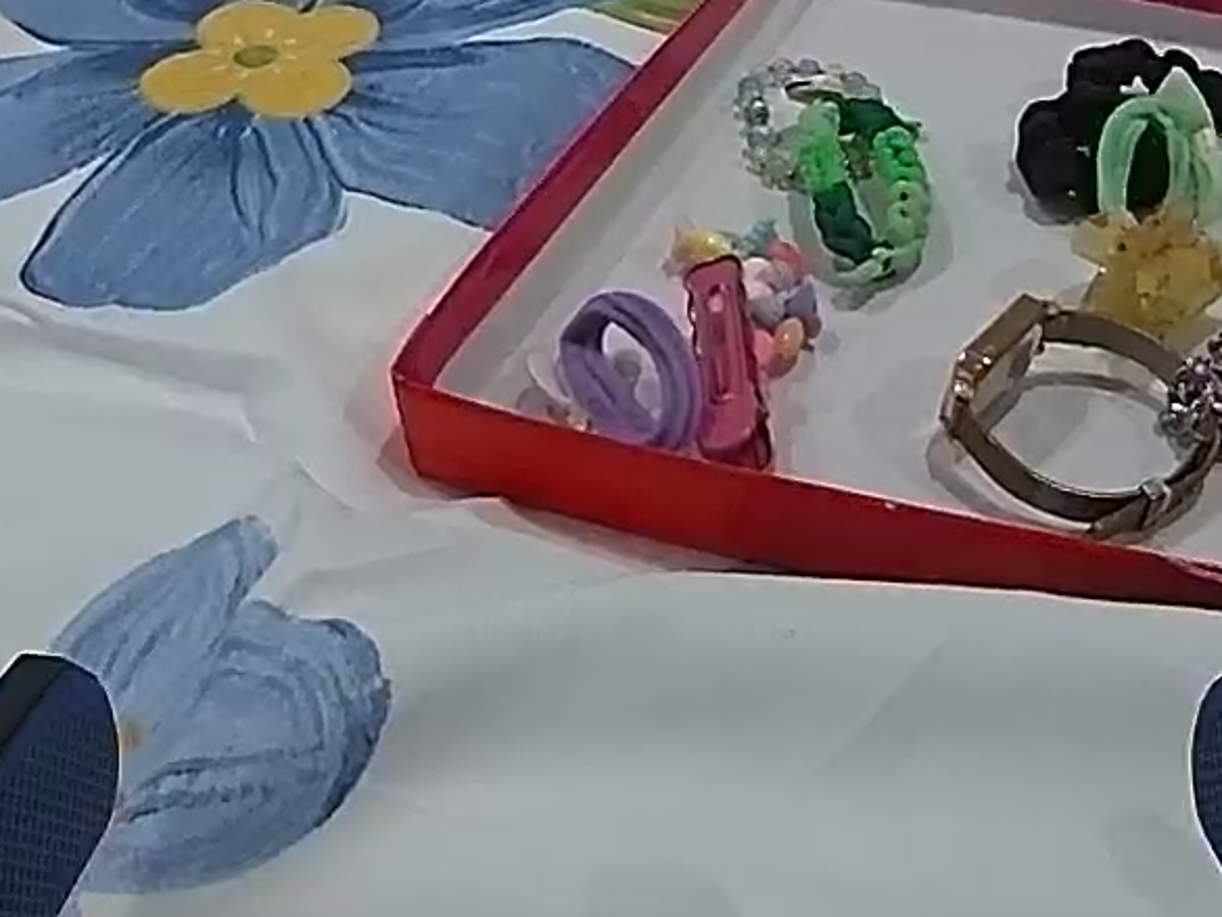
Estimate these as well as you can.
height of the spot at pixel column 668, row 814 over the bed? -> 0 cm
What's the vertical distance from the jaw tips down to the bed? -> 5 cm
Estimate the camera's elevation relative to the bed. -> 17 cm
